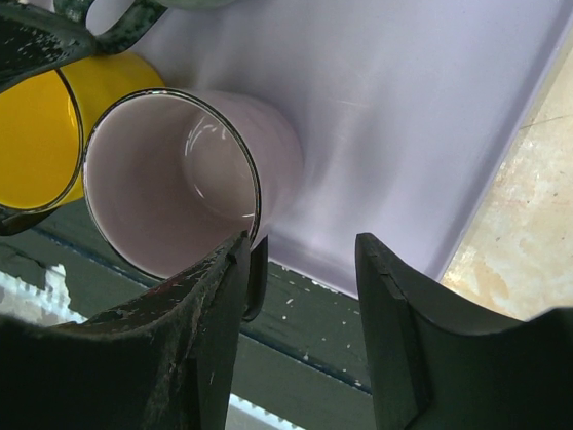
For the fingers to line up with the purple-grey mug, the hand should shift 7.6 cm left.
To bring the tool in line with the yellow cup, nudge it left.
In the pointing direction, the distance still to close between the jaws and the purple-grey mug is 9.2 cm.
